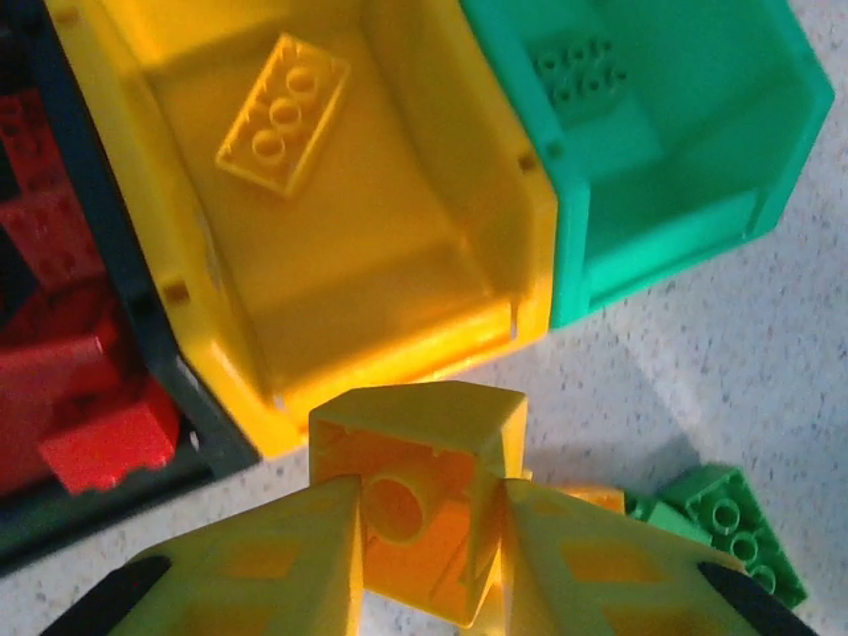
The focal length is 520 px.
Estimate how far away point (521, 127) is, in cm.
16.7
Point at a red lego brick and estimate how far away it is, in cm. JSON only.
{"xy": [119, 433], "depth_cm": 15.1}
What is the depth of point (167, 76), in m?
0.210
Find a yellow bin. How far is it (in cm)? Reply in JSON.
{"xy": [334, 184], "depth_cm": 23.2}
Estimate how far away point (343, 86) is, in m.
0.222
